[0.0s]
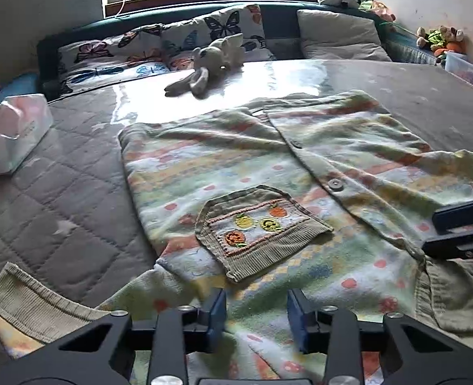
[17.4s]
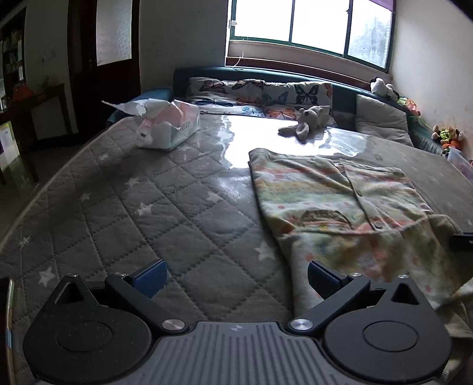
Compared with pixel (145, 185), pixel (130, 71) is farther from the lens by 135 centimeters.
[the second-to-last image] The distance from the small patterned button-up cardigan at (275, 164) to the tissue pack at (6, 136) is 31 centimeters.
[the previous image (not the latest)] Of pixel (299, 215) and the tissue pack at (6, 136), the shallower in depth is pixel (299, 215).
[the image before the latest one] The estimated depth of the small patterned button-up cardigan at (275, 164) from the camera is 27 centimeters.
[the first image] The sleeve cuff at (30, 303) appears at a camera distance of 15 centimeters.
